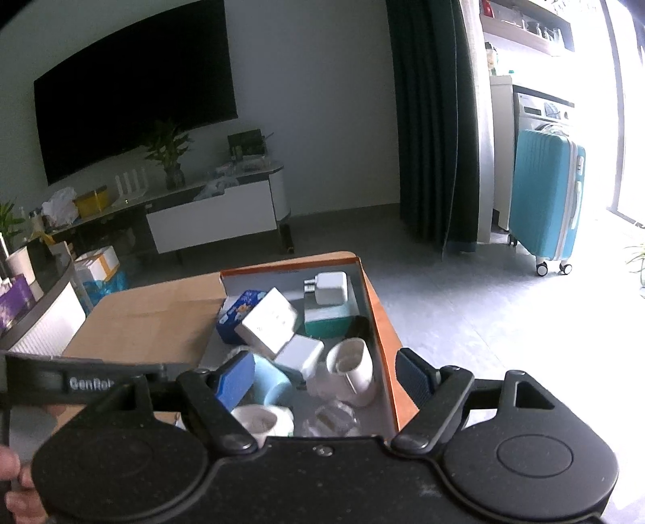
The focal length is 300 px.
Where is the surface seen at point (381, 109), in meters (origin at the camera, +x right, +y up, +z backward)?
(0.310, 0.955, -1.439)

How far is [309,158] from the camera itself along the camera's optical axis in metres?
1.576

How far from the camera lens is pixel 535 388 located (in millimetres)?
70

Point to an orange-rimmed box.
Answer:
[383,335]

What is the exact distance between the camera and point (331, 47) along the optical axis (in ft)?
4.072

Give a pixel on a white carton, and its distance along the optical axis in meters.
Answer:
[268,319], 0.346 meters

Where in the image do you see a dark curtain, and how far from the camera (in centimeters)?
[435, 121], 106.5 centimeters

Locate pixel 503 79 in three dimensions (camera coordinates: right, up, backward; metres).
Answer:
(0.913, 1.037, -1.067)

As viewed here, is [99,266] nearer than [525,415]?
No

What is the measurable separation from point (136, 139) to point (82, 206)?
49.6cm

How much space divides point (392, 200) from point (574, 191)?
1.089 m

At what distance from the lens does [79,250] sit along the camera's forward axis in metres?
1.258

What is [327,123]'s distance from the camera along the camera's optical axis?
1.474m

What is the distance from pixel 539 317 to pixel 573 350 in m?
0.195

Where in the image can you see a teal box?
(331, 323)

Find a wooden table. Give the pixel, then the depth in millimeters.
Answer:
(153,319), 460 millimeters

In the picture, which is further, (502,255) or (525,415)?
(502,255)

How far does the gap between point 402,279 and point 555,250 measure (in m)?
0.714

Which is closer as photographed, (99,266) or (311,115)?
(99,266)

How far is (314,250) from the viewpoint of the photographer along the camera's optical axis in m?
1.501

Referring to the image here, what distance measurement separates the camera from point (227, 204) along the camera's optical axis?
1.233 m

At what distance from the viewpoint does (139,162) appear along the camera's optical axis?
1383mm

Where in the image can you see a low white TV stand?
(218, 214)
